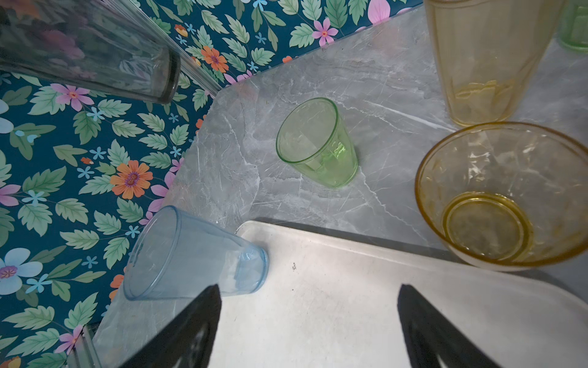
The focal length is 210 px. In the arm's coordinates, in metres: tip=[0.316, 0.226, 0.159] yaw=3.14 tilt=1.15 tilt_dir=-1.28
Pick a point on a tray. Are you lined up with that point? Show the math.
Tray: at (319, 317)
Where the gripper would land if lowered vertically: (389, 311)
Offset right in the picture ≈ -0.075 m
Offset up in the picture ≈ -0.003 m
Picture right, in the arm's axes = (cos(yaw), sin(yaw)) = (cos(3.14), sin(3.14)) = (-1.000, 0.002)
Picture up, in the arm's axes = (-sin(yaw), cos(yaw)) = (-0.002, -1.000)
Move = offset right × picture right + offset up × picture up = -0.075 × (-1.000, 0.002) + (-0.003) × (-0.002, -1.000) = (0.075, 0.003) m
Target = tip + move = (0.316, 0.226) + (0.075, 0.003) = (0.391, 0.229) m
Length of the move = √(0.075² + 0.003²) = 0.075 m
Lined up (within 0.02 m)? 0.075 ≥ 0.02, so no
